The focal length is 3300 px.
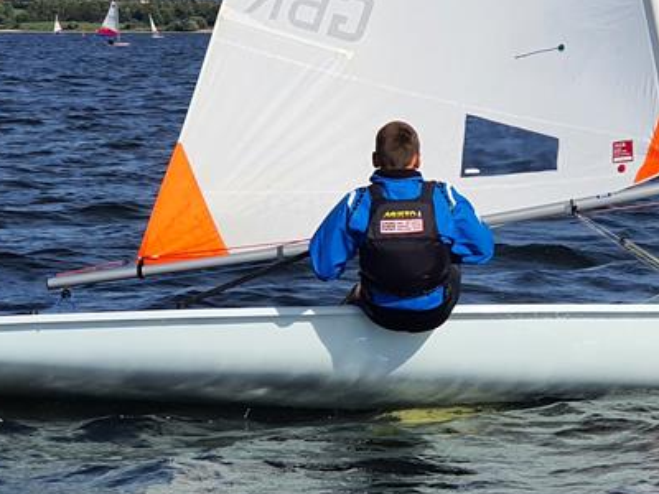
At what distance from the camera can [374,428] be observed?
15435 mm

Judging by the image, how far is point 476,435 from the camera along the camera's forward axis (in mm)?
15218

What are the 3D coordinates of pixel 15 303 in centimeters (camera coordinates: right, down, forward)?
(-210, 38, 2217)

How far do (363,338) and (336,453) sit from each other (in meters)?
0.85

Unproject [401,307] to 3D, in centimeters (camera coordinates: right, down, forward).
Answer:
(32, 27, 1495)

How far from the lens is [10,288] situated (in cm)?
2344

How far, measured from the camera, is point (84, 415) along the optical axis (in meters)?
15.8

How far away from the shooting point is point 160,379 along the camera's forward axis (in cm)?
1545

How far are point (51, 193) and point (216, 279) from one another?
936 centimetres

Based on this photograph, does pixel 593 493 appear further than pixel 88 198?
No

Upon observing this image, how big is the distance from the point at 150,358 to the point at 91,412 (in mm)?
668

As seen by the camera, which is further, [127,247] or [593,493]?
[127,247]

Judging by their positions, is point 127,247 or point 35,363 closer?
point 35,363

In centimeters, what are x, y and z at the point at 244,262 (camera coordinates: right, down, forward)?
(-42, 8, 1632)

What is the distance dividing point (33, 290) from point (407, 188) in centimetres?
907

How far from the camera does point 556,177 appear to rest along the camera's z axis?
1656cm

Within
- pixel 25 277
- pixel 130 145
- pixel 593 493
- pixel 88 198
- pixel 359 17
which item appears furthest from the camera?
pixel 130 145

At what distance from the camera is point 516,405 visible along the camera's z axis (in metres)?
16.1

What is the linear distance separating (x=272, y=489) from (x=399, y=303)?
5.22ft

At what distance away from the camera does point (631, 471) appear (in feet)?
46.6

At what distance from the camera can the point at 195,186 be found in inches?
634

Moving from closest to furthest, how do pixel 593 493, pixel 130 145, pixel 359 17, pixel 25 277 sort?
pixel 593 493 < pixel 359 17 < pixel 25 277 < pixel 130 145

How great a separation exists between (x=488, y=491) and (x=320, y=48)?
3301 millimetres
